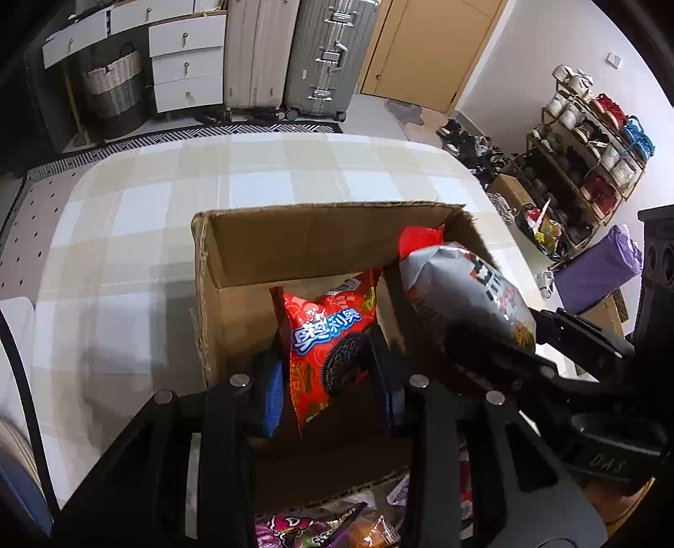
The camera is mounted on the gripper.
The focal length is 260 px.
- Does the point at (153, 287) sit beyond the 100 mm mark from the camera? Answer yes or no.
= yes
- How far apart, point to point, are the point at (403, 89) and the point at (324, 444) (mm)? Number only.
= 2053
- What's the range from the camera to the point at (324, 444) (mm)? Number only.
= 155
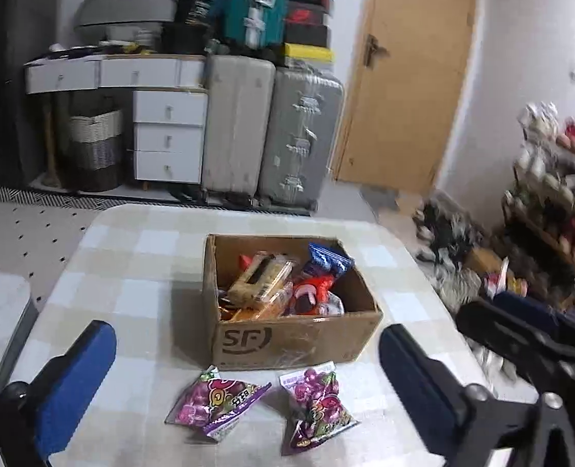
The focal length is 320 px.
- Does the point at (422, 101) sit beyond the 4000 mm mark from the camera? Answer yes or no.
= no
- How far apart, point to point, are the point at (251, 203) and the point at (41, 144) (mm)? Number only.
= 1280
- What's the range from the camera to the point at (291, 342) (mm)? Number only.
= 377
